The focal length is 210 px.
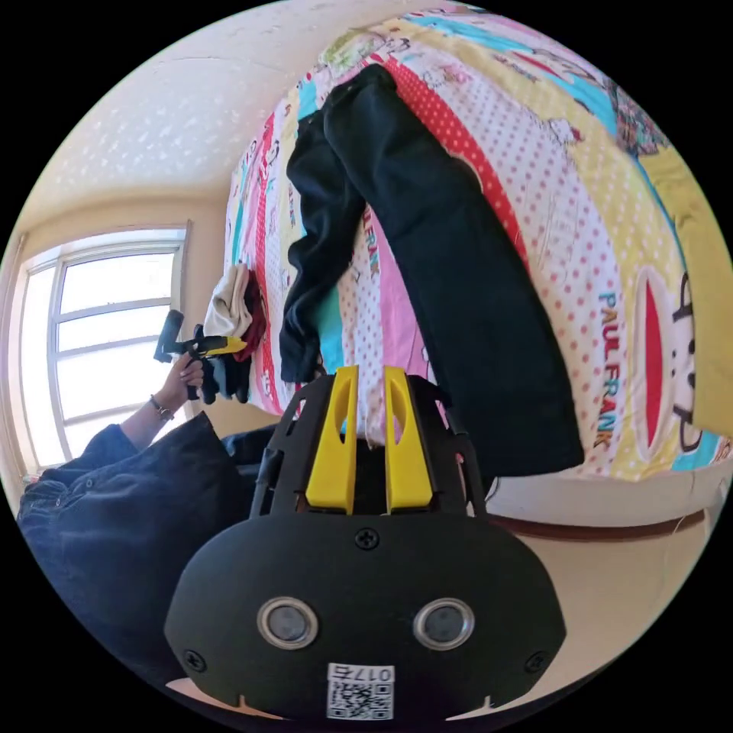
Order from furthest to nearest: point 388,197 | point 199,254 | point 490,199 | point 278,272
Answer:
1. point 199,254
2. point 278,272
3. point 388,197
4. point 490,199

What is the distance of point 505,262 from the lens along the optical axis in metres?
0.192

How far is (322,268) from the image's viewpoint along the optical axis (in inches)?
15.84

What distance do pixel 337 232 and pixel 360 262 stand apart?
82 mm

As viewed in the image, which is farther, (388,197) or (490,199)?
(388,197)

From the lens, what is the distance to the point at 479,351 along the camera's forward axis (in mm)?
228

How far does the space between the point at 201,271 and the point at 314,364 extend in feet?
5.745

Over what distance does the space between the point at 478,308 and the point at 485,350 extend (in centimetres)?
5.0

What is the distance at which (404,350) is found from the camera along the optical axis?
0.314 meters

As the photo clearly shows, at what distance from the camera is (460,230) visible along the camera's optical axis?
0.216 m

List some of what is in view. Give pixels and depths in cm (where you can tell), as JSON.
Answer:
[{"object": "window", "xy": [99, 343]}, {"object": "pants", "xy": [443, 268], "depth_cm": 24.3}]

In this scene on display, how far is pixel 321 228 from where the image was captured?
1.334ft

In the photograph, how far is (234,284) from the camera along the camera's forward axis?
0.689 metres

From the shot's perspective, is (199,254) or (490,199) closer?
(490,199)

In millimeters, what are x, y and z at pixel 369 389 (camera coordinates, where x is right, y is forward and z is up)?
(6, 373, -27)

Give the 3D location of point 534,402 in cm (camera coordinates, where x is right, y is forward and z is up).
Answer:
(18.3, 18.9, -3.1)

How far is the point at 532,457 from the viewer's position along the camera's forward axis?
192 mm

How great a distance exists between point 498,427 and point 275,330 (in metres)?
0.647
